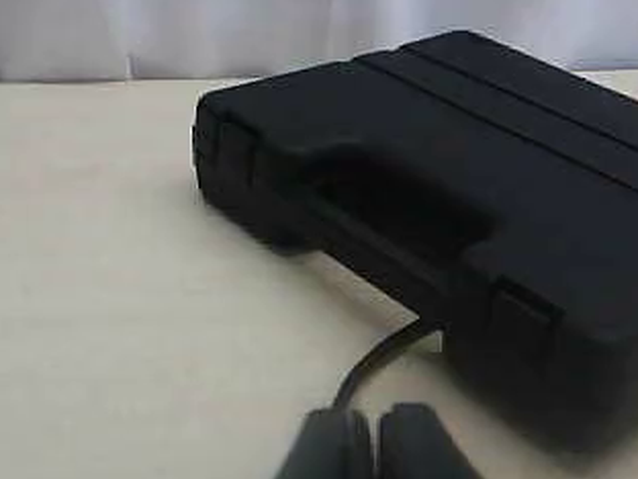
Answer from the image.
Q: Work out how far the spot at <493, 91> is from the camera's viewpoint. Report lengths in mm. Roughly is fine. Tell me briefly.
A: Approximately 520mm.
Q: Work out how far the spot at <373, 80> is from the camera's viewpoint. Report lengths in mm. Roughly is fine. Tell me briefly.
A: Approximately 527mm.
Q: Work out how far the spot at <201, 1> is from the camera's viewpoint. Report lengths in mm. Roughly is fine. Tell me briefly.
A: Approximately 646mm.
Q: Work out how far the spot at <544, 162> is from the camera's viewpoint. Report lengths in mm. Roughly is fine. Tell me briefly.
A: Approximately 453mm.
Q: Work out how far the spot at <240, 125> is from the camera's viewpoint. Report lengths in mm. Roughly is fine. Tell me briefly.
A: Approximately 482mm.
Q: Work out how far the spot at <315, 91> is from the camera's viewpoint. Report lengths in mm. Roughly is fine. Tell me briefly.
A: Approximately 511mm.
Q: Looking at this photo, what's the depth of the spot at <37, 76> (mm)? Roughly is fine. Tell me briefly.
A: About 649mm from the camera.
